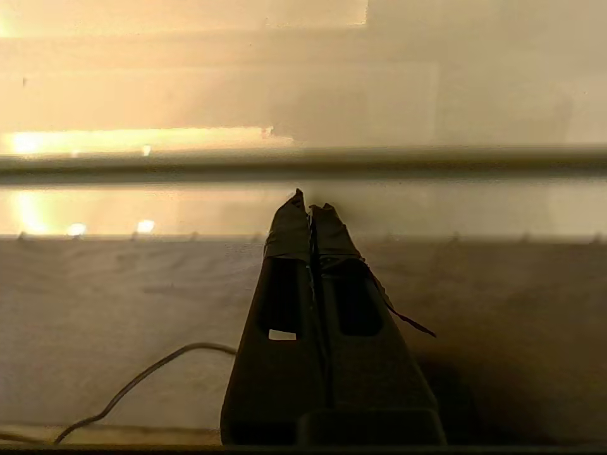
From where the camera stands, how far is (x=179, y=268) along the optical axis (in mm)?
577

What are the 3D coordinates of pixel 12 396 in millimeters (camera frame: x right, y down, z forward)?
(-484, 283, 643)

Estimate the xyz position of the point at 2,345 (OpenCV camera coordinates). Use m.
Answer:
(-0.484, 0.191, 0.621)

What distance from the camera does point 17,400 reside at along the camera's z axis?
64.5cm

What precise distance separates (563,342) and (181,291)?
1.687 ft

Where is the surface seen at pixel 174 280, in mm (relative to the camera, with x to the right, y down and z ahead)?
(-185, 76, 582)

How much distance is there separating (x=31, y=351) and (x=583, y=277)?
2.598 ft

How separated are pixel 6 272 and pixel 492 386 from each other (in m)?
0.73

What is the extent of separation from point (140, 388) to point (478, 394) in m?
0.50

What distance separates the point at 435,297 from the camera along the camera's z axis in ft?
1.80

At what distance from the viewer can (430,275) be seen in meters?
0.54

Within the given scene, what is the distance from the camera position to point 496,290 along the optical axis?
54.3 cm

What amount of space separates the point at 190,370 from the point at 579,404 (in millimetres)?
541

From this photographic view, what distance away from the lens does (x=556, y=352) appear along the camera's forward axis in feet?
1.85

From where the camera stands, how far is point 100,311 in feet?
1.97

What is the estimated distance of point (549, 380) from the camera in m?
0.58

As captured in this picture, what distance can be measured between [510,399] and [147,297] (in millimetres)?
528

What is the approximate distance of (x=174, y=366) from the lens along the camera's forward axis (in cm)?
61.5
